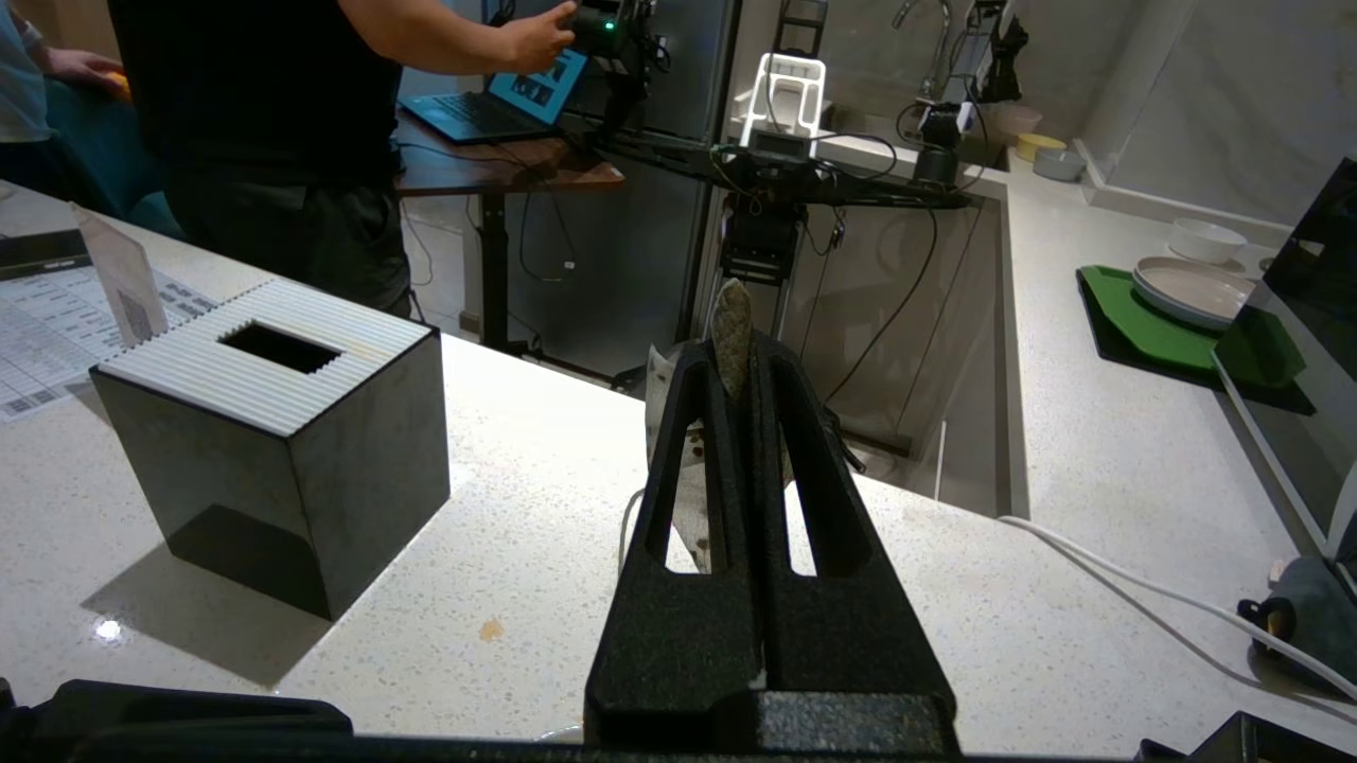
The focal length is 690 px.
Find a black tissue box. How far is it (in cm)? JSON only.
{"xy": [277, 423], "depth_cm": 36.1}
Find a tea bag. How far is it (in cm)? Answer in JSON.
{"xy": [728, 324], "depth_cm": 11.7}
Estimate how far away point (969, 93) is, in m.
1.31
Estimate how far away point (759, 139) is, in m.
1.29
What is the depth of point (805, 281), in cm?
161.5
